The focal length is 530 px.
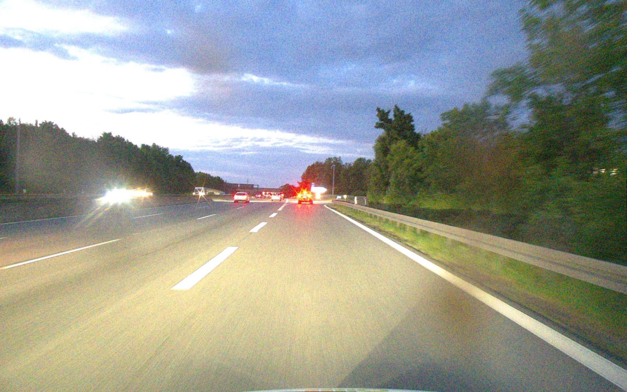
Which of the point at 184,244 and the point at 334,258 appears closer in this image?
the point at 334,258

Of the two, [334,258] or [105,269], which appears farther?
[334,258]

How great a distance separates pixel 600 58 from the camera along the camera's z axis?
1546 centimetres

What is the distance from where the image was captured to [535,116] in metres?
22.3

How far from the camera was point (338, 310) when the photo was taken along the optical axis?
6775mm

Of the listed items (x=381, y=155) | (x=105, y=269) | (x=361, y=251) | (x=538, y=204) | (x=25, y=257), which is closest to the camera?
(x=105, y=269)

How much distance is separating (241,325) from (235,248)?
8392 mm

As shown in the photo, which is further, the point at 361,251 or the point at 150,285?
the point at 361,251

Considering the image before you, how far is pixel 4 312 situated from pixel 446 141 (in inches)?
1063

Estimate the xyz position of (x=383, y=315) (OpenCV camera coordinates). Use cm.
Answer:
(80, 145, 652)

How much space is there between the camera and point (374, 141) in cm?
5342

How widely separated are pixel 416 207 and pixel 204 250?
1823cm

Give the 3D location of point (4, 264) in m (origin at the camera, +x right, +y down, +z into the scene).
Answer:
(-6.40, 1.40, 10.75)

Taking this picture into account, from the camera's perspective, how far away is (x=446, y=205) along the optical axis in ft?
83.6

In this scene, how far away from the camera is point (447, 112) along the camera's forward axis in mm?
31883

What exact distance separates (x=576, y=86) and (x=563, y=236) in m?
4.65

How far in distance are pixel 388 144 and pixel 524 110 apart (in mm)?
24235

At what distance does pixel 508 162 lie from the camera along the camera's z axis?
63.9 ft

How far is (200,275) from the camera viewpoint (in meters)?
9.67

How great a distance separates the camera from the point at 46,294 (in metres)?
7.79

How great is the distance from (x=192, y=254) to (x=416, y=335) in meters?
8.16

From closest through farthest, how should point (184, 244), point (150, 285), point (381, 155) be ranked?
point (150, 285) → point (184, 244) → point (381, 155)

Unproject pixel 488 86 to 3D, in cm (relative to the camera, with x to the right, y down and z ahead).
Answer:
(586, -351, 1823)
